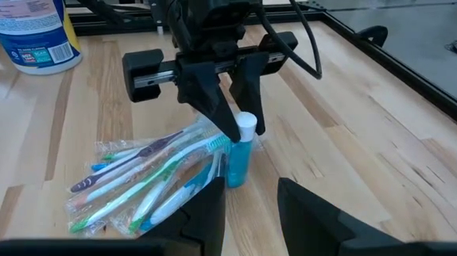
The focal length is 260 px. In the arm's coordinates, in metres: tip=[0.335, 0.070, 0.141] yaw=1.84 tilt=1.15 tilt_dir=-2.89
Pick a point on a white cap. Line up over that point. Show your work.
White cap: at (245, 123)
Where the gripper would land: below the image
Offset right in the image ≈ 0.009 m
Offset up in the image ≈ 0.121 m
Image right, in the arm's axes = (cos(yaw), sin(yaw)) = (cos(1.84), sin(1.84)) = (-0.266, 0.964)
Image up, in the arm's axes = (-sin(yaw), cos(yaw)) = (-0.964, -0.266)
Move = offset right * image right + offset up * image up = 0.009 * (-0.266, 0.964) + 0.121 * (-0.964, -0.266) = (-0.119, -0.024) m
Target = tip + move = (0.335, 0.070) + (-0.119, -0.024) = (0.216, 0.046) m
Distance to move = sqrt((-0.119)^2 + (-0.024)^2) = 0.121 m
Already lined up (within 0.02 m)? 0.121 >= 0.02, so no
